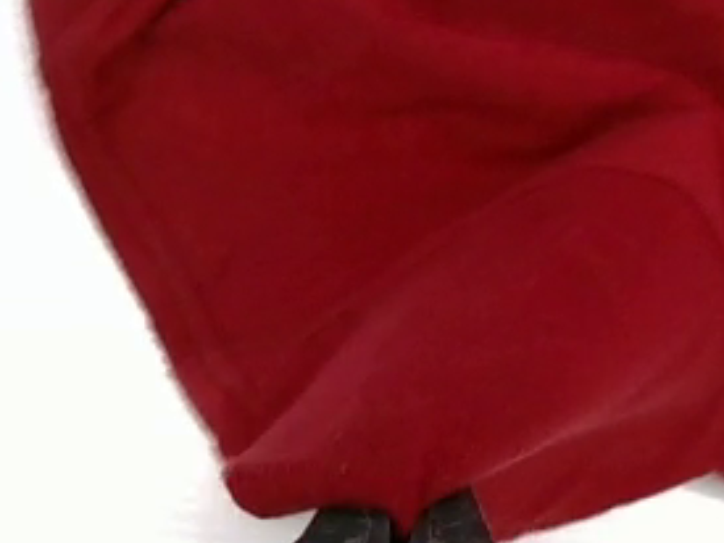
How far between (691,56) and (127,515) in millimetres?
223

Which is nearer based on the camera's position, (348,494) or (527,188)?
(348,494)

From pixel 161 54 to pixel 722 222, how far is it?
175 mm

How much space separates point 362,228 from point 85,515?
4.55 inches

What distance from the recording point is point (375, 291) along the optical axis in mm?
299

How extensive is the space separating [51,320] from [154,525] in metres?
0.07

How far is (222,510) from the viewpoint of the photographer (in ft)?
0.99

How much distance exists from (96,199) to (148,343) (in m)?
0.04

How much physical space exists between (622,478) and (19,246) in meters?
0.18

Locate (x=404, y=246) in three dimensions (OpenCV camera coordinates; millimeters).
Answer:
(13, -7, 310)

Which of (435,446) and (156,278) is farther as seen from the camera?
(156,278)

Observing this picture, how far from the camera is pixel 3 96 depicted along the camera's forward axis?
31.3cm

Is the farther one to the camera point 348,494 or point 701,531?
point 701,531

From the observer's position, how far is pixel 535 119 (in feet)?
1.04

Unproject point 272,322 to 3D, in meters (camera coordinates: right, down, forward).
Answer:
(-0.026, 0.015, 0.305)

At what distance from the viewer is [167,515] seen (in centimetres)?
30.0

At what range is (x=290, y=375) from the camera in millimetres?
298

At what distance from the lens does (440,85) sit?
0.31 metres

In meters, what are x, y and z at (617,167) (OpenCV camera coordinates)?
(0.076, -0.031, 0.303)

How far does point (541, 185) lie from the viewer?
307 mm

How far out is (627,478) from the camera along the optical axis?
274 millimetres
